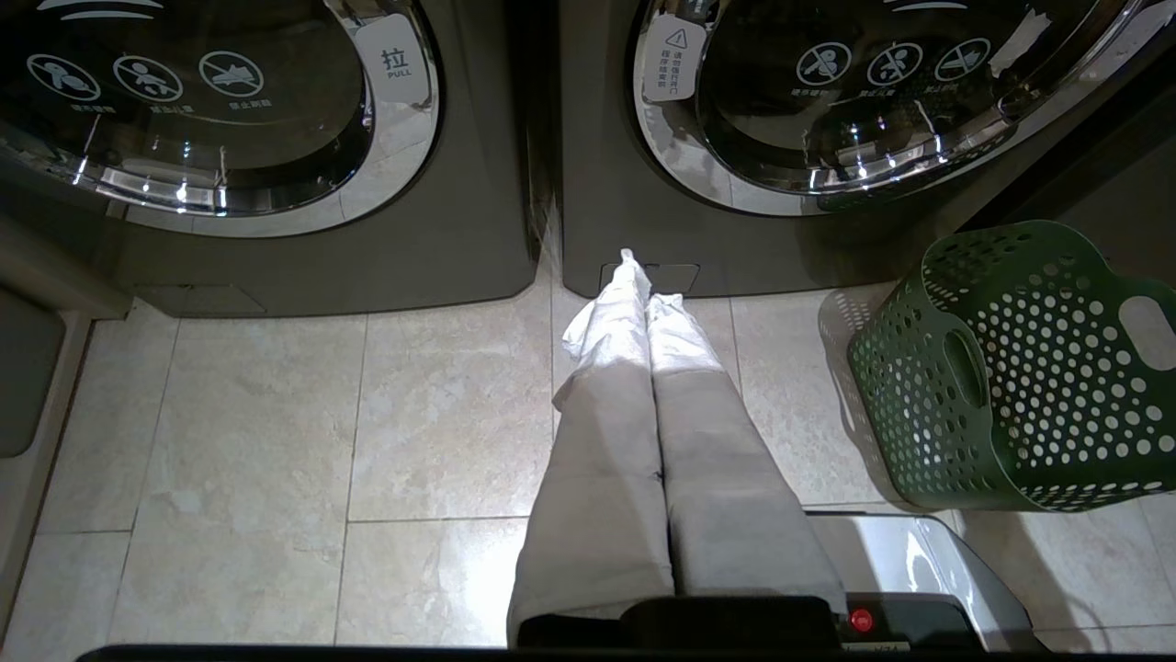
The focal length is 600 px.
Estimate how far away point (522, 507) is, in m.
0.99
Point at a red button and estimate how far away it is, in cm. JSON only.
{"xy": [859, 619], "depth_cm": 71.2}
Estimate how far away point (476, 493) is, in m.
1.01
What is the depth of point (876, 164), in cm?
78.3
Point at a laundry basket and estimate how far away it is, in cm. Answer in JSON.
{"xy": [1014, 355], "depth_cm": 99.5}
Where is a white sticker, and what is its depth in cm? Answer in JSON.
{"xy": [675, 38], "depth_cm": 56.9}
